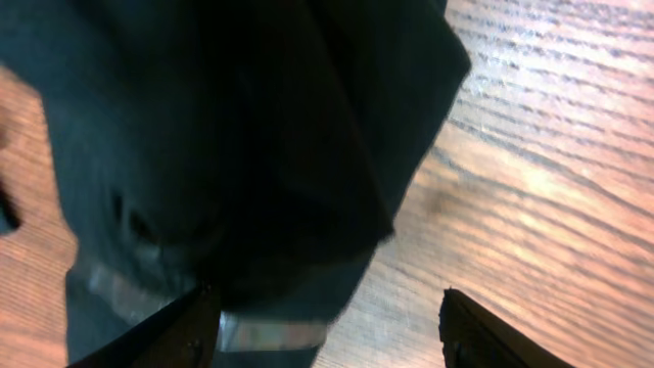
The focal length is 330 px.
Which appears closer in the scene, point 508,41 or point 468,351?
point 468,351

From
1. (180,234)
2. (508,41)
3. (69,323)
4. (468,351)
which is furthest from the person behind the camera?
(69,323)

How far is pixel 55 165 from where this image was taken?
13.1 centimetres

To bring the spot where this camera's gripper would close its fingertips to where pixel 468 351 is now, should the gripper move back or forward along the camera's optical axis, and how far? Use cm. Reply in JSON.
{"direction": "back", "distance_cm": 1.9}

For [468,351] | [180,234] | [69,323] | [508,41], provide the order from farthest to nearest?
[69,323] → [180,234] → [508,41] → [468,351]

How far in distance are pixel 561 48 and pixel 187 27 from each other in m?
0.111

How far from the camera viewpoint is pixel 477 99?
0.339 feet

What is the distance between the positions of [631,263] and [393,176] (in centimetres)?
8.6

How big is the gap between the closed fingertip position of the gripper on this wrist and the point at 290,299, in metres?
0.035

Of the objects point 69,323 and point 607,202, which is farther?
point 69,323

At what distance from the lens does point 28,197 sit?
0.140 meters

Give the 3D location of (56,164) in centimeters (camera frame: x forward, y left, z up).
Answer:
(13.0, 10.8, 0.8)

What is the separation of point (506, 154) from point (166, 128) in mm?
112

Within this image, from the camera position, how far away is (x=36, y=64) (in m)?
0.113

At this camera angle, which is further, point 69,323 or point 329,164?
point 69,323

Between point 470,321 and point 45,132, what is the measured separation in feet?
0.532

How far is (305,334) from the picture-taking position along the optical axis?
137mm

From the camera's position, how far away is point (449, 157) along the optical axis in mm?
110

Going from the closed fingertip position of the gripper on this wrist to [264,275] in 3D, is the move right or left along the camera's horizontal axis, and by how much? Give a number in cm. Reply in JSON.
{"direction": "left", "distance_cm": 2.3}

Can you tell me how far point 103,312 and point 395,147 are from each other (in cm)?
14.3

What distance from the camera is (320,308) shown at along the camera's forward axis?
13.1cm

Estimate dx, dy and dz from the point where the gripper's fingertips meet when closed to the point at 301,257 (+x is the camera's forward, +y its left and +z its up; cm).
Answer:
(2.4, 0.9, 0.8)

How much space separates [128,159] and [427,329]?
5.04 inches

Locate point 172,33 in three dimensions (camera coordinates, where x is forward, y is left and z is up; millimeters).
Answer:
(100, 48, 46)

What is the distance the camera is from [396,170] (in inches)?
4.44

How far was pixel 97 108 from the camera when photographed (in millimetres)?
110

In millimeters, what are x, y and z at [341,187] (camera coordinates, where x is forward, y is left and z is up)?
(113, -4, -1)
